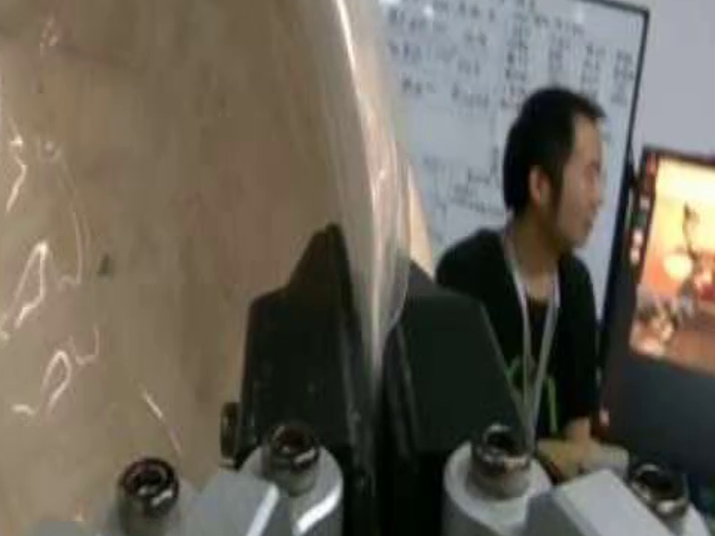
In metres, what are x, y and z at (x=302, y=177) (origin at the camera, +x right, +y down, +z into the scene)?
(-0.013, -0.016, 0.166)

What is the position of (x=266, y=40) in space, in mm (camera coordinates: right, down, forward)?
(-22, -40, 165)

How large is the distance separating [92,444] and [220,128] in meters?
0.073

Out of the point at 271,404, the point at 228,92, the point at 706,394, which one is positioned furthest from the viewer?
the point at 706,394

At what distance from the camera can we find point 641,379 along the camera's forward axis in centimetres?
109.7

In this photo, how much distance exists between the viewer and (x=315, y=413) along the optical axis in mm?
101

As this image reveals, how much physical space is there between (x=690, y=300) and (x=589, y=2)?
1679 mm

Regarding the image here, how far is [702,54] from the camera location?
8.632 ft

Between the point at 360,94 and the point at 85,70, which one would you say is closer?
the point at 360,94

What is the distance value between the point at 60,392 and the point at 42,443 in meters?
0.011

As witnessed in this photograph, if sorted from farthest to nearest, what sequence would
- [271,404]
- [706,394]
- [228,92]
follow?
[706,394] > [228,92] > [271,404]

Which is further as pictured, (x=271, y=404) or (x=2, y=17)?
(x=2, y=17)

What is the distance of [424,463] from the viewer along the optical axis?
0.099 m

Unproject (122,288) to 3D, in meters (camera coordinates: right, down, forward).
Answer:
(-0.067, 0.004, 0.196)

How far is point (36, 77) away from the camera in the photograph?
19.4cm

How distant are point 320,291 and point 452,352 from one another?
0.023 meters

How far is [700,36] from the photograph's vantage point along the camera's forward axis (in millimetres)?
2625

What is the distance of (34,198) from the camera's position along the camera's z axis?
0.195m

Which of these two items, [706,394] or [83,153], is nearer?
[83,153]

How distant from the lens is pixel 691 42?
2.623 meters

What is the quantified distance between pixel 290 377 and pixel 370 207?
0.026m

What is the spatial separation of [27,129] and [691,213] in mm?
1044

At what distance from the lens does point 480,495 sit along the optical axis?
0.095m
